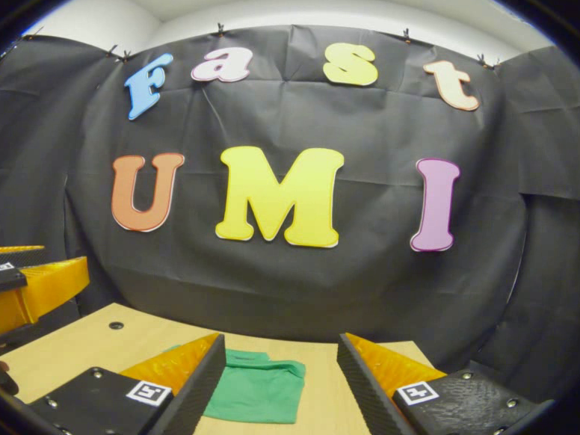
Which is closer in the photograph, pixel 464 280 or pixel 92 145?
pixel 464 280

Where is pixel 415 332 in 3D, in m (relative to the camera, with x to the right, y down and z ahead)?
(0.424, 0.419, 0.625)

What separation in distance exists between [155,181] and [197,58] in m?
0.616

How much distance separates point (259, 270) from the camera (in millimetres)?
656

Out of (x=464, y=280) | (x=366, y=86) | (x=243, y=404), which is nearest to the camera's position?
(x=243, y=404)

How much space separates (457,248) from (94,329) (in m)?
1.180

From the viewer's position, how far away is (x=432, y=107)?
648 millimetres

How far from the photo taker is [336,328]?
0.654 meters

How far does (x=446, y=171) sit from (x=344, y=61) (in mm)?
575

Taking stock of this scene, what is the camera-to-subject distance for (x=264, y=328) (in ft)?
2.189

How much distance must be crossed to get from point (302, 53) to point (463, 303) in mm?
1160

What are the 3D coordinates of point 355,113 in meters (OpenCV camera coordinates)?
(0.208, -0.376, 0.673)

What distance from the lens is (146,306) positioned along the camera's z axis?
686 millimetres

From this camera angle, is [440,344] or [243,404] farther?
[440,344]

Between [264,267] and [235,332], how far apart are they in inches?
10.87

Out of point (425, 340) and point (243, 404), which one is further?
point (425, 340)

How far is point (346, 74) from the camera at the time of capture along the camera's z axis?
69.4 cm

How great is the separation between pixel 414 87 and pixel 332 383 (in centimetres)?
108.2

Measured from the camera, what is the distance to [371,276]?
0.634 m

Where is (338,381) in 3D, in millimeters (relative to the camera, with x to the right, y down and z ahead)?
(127, 452, 448)

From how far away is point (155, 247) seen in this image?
2.232 ft

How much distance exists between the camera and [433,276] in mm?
618

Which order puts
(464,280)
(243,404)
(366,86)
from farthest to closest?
(366,86)
(464,280)
(243,404)
